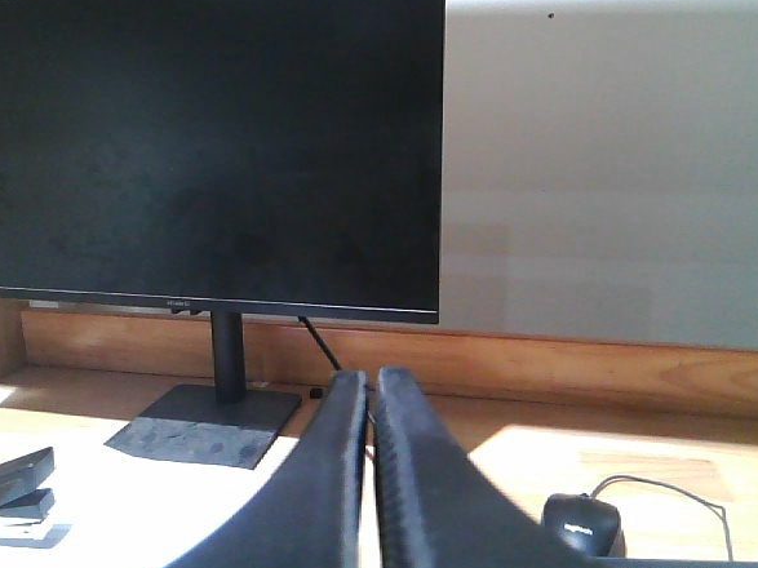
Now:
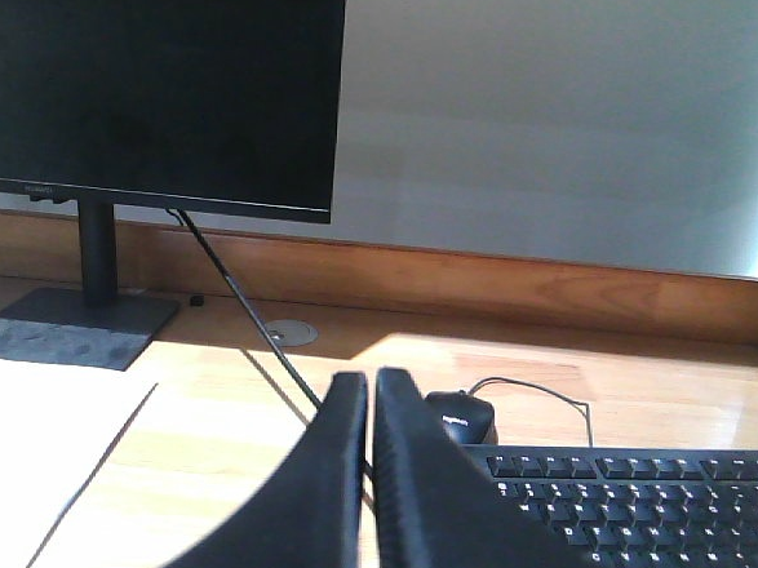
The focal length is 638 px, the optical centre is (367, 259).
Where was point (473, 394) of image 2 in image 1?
[596, 496]
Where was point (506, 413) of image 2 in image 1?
[634, 519]
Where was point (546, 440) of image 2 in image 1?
[679, 551]
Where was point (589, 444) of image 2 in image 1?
[728, 556]
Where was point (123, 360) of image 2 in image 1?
[252, 458]
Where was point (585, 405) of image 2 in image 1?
[721, 508]
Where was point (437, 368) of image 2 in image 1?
[556, 465]
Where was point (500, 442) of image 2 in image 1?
[628, 554]
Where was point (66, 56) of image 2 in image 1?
[200, 187]
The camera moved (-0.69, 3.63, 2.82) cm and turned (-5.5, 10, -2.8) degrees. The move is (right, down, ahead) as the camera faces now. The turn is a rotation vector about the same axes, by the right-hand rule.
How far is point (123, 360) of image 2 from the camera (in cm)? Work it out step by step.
In image 1: (252, 458)
Lens distortion: small
Without the rotation = (252, 458) rotated by (5.5, -10, 2.8) degrees = (128, 392)
Parallax in y = 392 - 360 = 32 px
Pixels from centre = 392 - 259 = 133 px
Depth = (focal length * move down - pixels from centre * move ahead) / parallax = (638 * 3.63 - 133 * 2.82) / 32 = (2315.94 - 375.06) / 32 = 1940.88 / 32 = 60.7 cm
